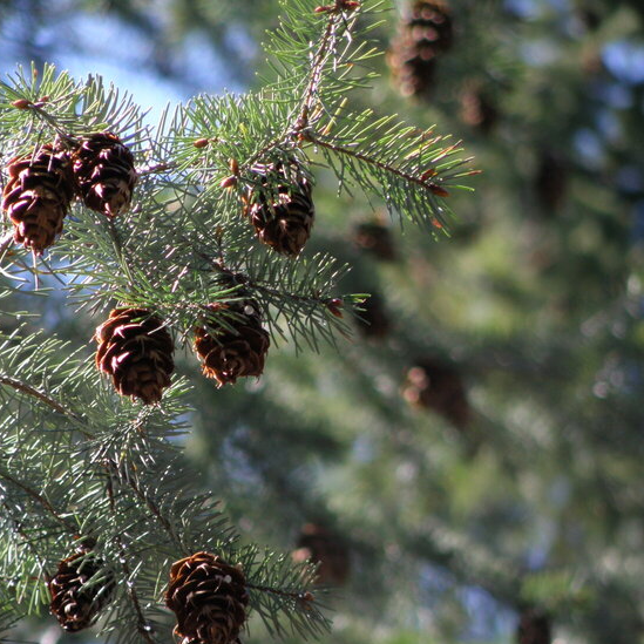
How long would the pine cone located at (39,196) be if I held it up to a ruler in millimetres? Format: JSON
Answer:
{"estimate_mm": 61}
Can you tell how far the tree branch located at (13,385) is from the camera in millimetres? Format: JSON
Answer:
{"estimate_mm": 836}
Give the 3D distance separating the tree branch located at (13,385) and the pine cone located at (39,196). (Unit: millimetres) Format: JSON
Answer:
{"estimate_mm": 137}
So how far away from us is the pine cone located at (39,196) in this picture in millimetres? Format: JSON
Answer:
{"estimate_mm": 759}
